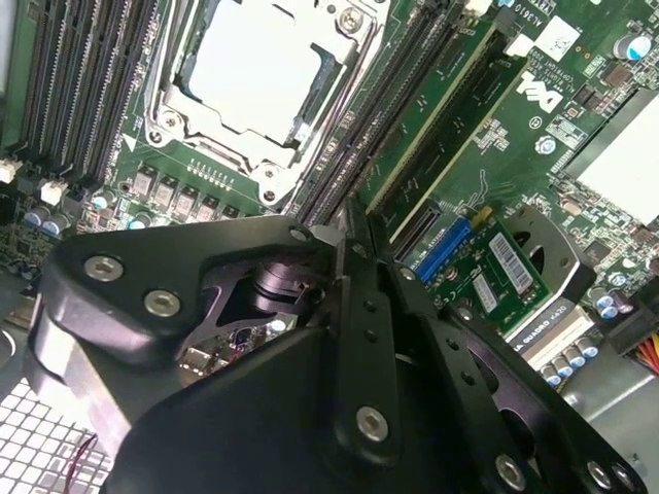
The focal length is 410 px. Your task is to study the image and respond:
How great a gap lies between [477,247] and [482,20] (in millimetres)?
87

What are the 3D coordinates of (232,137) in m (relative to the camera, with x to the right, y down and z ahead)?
(-0.041, -0.045, 0.173)

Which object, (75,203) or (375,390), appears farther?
(75,203)

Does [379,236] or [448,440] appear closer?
[448,440]

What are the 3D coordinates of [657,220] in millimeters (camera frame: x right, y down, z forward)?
(156, -11, 191)

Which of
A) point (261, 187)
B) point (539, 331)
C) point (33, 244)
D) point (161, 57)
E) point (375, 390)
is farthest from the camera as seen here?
point (33, 244)

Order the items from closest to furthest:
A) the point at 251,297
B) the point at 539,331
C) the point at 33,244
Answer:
the point at 251,297
the point at 539,331
the point at 33,244

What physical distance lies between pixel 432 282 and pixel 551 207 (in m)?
0.065

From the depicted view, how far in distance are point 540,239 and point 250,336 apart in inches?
6.29

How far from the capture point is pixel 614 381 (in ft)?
0.725

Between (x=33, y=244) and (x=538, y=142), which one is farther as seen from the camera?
(x=33, y=244)

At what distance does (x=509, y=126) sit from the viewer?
172 mm

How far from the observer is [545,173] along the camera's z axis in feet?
0.596

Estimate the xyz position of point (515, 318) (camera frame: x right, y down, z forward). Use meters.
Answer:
(0.064, 0.025, 0.138)

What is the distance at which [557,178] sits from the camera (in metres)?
0.183

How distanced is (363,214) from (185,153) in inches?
3.39

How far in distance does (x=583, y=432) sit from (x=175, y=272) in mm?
96

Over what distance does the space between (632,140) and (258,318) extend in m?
0.161

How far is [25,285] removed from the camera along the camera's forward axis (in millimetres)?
219

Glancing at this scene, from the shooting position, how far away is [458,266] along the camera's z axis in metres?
0.182

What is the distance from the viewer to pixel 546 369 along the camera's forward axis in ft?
0.791

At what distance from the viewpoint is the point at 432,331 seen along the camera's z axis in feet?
0.323

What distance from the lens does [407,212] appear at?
0.167m
